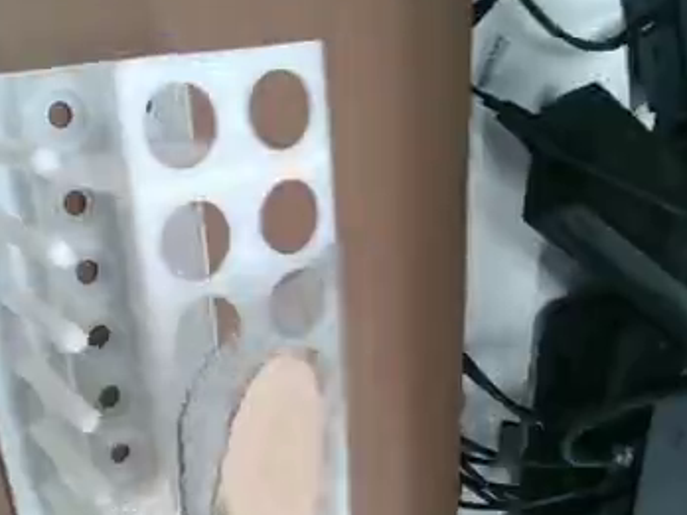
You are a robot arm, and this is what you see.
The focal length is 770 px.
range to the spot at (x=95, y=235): 29.4 cm
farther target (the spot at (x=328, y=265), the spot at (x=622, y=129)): the spot at (x=622, y=129)
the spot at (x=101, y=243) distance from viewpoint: 29.5 cm
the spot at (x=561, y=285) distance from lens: 51.7 cm
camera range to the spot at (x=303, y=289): 24.5 cm
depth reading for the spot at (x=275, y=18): 33.3 cm
